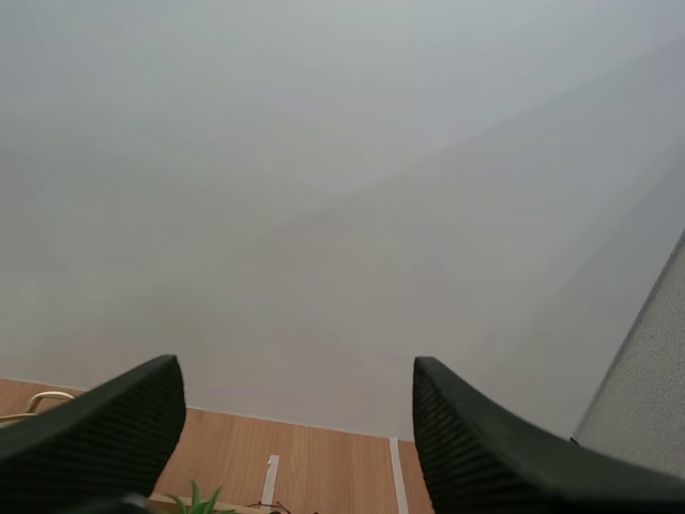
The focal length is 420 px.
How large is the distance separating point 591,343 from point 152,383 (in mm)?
583

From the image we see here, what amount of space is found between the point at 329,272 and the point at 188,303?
178 millimetres

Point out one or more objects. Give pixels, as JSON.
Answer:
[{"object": "pot handle", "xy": [43, 402]}]

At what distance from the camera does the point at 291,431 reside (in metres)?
0.58

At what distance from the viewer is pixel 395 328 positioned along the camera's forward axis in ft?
1.73

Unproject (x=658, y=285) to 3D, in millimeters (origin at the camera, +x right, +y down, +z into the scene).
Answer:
(385, 30, 504)

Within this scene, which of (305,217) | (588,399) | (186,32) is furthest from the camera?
(588,399)

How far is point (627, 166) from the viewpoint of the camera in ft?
1.46

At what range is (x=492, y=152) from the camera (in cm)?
43.8

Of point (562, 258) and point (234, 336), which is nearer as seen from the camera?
point (562, 258)

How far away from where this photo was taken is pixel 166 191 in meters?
0.45

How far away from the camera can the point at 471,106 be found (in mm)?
418

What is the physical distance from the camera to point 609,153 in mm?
440

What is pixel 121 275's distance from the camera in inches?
19.38

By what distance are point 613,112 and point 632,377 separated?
1.085 feet

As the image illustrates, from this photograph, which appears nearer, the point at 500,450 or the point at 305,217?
the point at 500,450

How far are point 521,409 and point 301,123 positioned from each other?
1.596 feet

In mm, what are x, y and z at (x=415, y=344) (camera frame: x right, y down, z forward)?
(91, 107, 537)
